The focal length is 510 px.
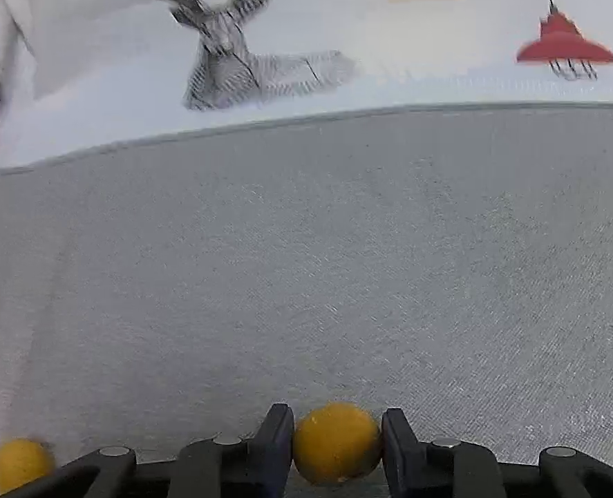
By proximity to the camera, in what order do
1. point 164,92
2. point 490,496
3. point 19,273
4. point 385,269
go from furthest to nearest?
point 164,92 → point 19,273 → point 385,269 → point 490,496

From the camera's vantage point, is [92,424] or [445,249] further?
[445,249]

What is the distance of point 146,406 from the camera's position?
194mm

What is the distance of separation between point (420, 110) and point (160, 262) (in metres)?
0.18

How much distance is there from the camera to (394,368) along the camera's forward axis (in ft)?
0.62

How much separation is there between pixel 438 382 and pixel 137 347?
5.03 inches

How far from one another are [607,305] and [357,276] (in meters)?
0.11

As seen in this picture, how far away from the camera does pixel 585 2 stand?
33.2 cm

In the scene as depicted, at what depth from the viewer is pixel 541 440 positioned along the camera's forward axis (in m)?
0.16

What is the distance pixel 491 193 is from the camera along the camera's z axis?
0.24m

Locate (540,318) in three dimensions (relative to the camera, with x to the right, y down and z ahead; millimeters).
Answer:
(93, 27, 191)

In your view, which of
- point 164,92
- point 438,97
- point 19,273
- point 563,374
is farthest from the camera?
point 164,92

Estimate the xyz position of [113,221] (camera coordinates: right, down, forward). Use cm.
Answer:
(-10.9, -1.7, 27.8)

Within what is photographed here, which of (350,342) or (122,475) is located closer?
(122,475)

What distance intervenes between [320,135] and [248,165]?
0.151 feet

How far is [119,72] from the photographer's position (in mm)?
393

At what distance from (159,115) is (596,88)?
30.3 centimetres

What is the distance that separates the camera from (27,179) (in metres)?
0.33

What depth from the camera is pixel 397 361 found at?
0.19 m

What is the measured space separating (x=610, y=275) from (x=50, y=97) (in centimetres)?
43.5

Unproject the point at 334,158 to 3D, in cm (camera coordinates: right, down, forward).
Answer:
(1.5, -5.0, 28.3)

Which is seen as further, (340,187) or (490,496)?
(340,187)

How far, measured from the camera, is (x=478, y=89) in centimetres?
31.3
